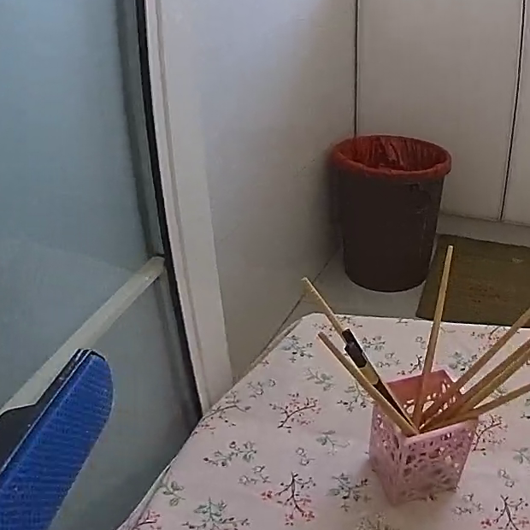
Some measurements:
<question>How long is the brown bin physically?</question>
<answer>37.2 centimetres.</answer>
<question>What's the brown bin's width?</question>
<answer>24.0 centimetres.</answer>
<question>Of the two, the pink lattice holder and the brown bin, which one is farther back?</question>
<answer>The brown bin.</answer>
